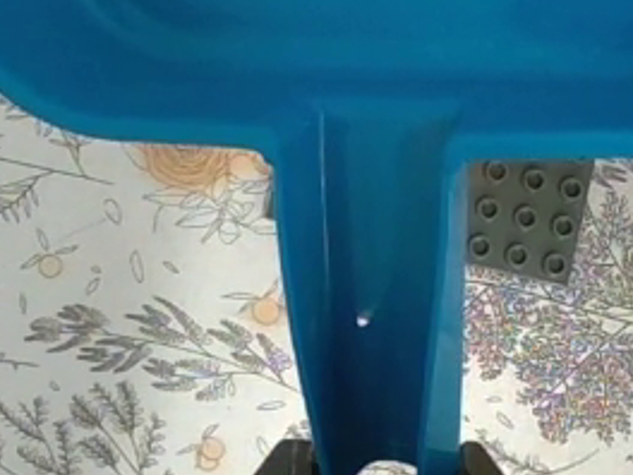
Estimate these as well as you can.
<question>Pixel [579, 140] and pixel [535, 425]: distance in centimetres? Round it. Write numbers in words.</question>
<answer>thirty-four centimetres</answer>
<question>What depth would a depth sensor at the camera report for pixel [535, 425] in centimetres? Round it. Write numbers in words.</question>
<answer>forty-two centimetres</answer>
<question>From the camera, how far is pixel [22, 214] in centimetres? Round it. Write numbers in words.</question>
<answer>forty-three centimetres</answer>
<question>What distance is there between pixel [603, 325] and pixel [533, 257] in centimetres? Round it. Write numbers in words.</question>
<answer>four centimetres</answer>
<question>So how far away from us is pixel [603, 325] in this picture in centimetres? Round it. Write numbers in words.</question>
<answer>forty-three centimetres</answer>
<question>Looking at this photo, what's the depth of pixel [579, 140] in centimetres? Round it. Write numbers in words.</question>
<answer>eleven centimetres</answer>
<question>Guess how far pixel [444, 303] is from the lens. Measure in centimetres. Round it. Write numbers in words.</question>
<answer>twelve centimetres</answer>
